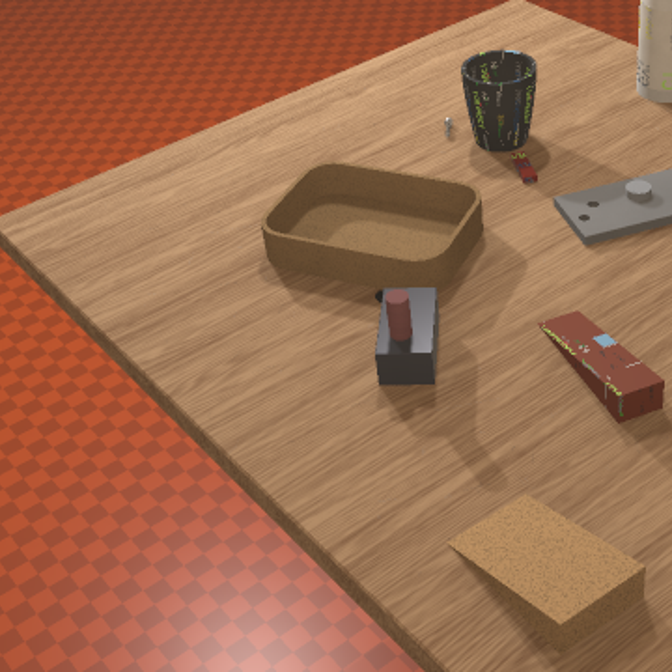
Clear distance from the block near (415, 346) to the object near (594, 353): 8.7 cm
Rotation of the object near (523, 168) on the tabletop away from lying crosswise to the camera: 81 degrees
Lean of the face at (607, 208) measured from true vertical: 89 degrees
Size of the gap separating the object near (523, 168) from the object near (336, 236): 7.8 cm
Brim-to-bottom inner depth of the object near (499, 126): 8.4 cm
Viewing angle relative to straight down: 52 degrees
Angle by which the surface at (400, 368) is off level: 90 degrees
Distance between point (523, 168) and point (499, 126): 5.7 cm
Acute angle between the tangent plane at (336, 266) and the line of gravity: 0 degrees
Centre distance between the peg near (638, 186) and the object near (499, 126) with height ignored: 19.5 cm
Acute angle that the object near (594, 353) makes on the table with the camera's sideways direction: 71 degrees
